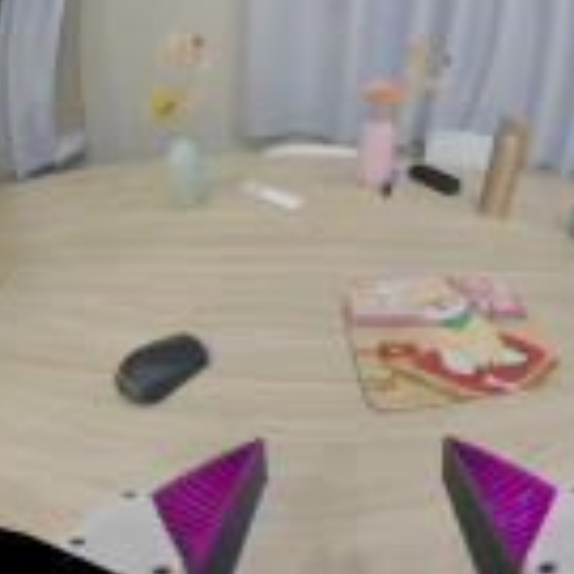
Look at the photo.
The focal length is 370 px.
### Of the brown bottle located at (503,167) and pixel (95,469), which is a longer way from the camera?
The brown bottle located at (503,167) lies farther out.

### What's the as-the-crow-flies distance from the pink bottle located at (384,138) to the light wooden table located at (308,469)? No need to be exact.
Just about 24 inches.

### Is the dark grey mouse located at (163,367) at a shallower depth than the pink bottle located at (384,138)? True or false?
true

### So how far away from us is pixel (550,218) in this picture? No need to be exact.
That's 27 inches.

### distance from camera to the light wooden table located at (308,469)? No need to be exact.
I'd say 12 inches.

